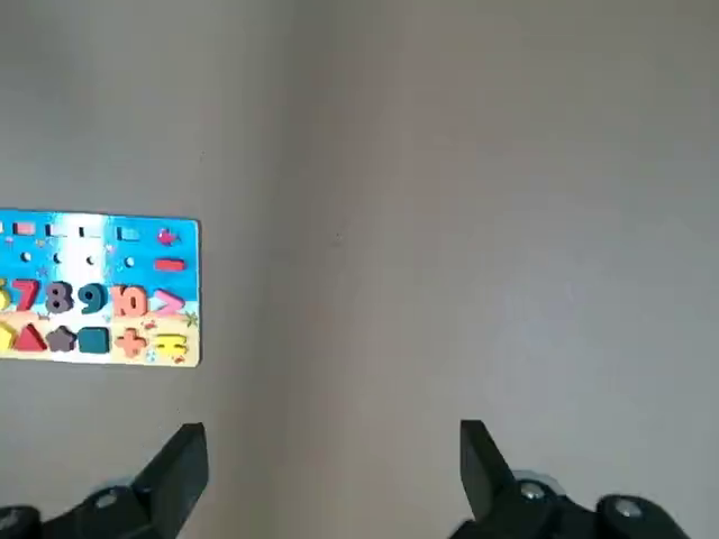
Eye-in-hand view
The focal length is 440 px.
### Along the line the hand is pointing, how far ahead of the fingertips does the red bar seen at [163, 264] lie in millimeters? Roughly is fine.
Close to 358 mm.

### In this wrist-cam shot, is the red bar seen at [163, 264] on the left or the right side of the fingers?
Hmm, left.

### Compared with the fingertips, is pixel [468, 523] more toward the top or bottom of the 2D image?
Pixel [468, 523] is nearer the bottom of the 2D image than the fingertips.

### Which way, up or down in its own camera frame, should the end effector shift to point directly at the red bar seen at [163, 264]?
Head up to aim at the red bar seen at [163, 264].

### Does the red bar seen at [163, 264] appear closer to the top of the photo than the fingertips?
Yes.

